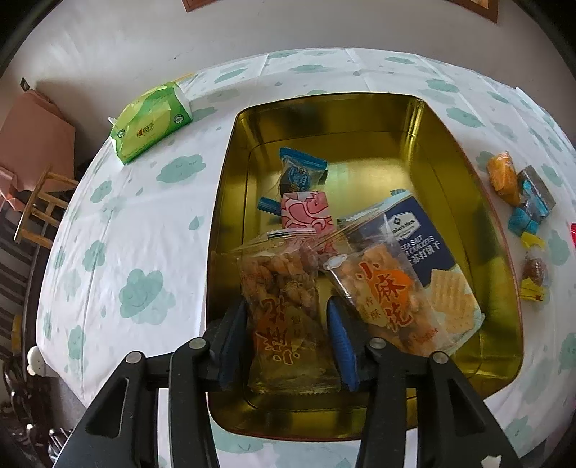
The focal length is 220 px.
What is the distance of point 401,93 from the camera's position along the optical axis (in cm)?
22.7

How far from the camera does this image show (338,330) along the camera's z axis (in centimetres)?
9.0

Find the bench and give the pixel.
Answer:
[43,208]

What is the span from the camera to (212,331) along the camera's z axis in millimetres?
85

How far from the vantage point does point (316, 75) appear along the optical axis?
0.275 metres

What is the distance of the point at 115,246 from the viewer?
206 mm

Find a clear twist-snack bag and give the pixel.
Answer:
(281, 306)

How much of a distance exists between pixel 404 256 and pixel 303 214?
66 mm

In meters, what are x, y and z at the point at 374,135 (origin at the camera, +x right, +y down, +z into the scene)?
(0.091, -0.112, 0.195)

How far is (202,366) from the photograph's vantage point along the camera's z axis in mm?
67

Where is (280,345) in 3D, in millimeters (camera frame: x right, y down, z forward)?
(-3, 54, 111)

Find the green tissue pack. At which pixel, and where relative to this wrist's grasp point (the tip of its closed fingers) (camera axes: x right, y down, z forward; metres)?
[151, 121], offset (-0.195, -0.214, 0.110)

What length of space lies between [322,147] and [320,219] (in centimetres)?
10.1

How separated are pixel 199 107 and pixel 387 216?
0.333m

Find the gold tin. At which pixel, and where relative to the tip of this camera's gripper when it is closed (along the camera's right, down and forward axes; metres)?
[450, 151], offset (0.130, -0.108, -0.002)

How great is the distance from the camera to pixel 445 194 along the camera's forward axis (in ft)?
0.503

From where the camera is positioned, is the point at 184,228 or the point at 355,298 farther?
the point at 184,228

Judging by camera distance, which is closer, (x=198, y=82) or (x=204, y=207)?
(x=204, y=207)

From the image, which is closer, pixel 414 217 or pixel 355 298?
pixel 355 298

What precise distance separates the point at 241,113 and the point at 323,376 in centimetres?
20.7

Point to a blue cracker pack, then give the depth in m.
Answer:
(421, 234), 0.130 m

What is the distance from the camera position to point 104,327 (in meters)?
0.166
